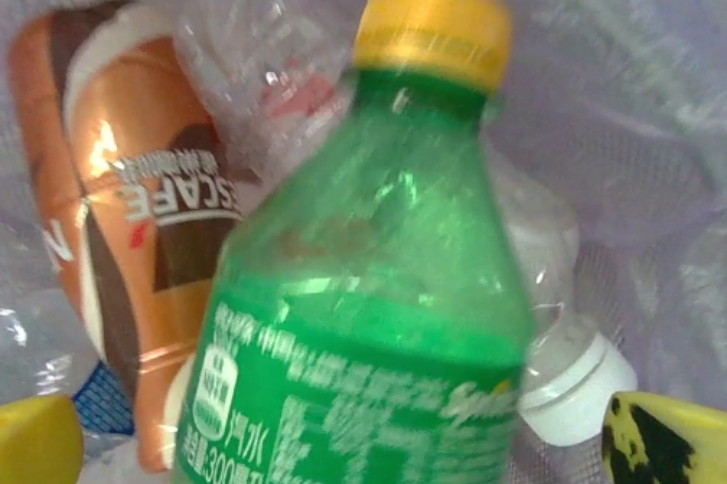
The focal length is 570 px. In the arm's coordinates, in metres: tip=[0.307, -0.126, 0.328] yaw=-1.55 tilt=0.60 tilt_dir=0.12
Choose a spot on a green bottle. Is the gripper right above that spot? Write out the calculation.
Green bottle: at (367, 382)
Spot straight below the gripper: (340, 423)
Gap right in the image ≈ 0.004 m
Gap up in the image ≈ 0.007 m
Image right, in the arm's axes = (cos(yaw), sin(yaw)) = (cos(-1.55), sin(-1.55)) = (0.021, -1.000)
Image up, in the arm's axes = (-sin(yaw), cos(yaw)) = (1.000, 0.021)
Move = gap right × image right + gap up × image up = 0.004 × (0.021, -1.000) + 0.007 × (1.000, 0.021) = (0.007, -0.004) m
Target = tip + move = (0.307, -0.126) + (0.007, -0.004) = (0.314, -0.130) m
Length of the move = √(0.007² + (-0.004)²) = 0.008 m
Lined up (within 0.02 m)? 0.008 < 0.02, so yes
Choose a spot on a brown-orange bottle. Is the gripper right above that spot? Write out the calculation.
Brown-orange bottle: at (114, 252)
Spot straight below the gripper: (340, 423)
Gap right in the image ≈ -0.063 m
Gap up in the image ≈ 0.032 m
Image right, in the arm's axes = (cos(yaw), sin(yaw)) = (cos(-1.55), sin(-1.55)) = (0.021, -1.000)
Image up, in the arm's axes = (-sin(yaw), cos(yaw)) = (1.000, 0.021)
Move = gap right × image right + gap up × image up = -0.063 × (0.021, -1.000) + 0.032 × (1.000, 0.021) = (0.031, 0.064) m
Target = tip + move = (0.307, -0.126) + (0.031, 0.064) = (0.338, -0.062) m
Length of the move = √(0.031² + 0.064²) = 0.071 m
Lined up (within 0.02 m)? 0.071 ≥ 0.02, so no
